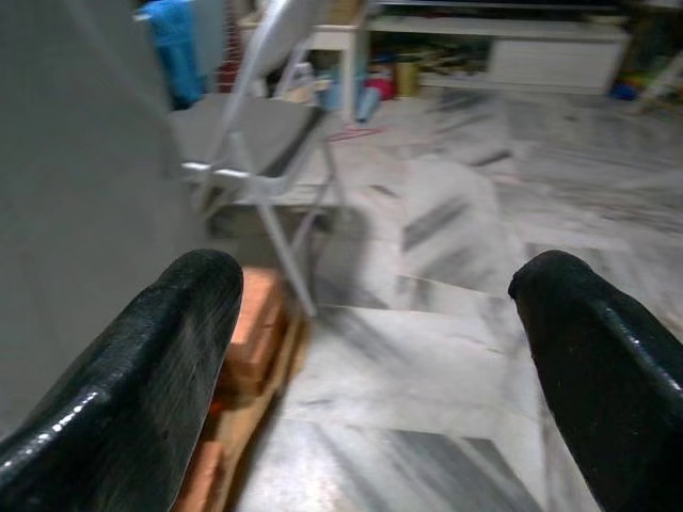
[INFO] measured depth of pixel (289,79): 42.1 inches
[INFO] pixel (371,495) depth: 30.8 inches
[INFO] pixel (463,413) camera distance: 34.9 inches
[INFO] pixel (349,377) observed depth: 37.3 inches
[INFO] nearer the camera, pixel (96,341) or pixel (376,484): pixel (96,341)
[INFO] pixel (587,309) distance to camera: 2.9 inches
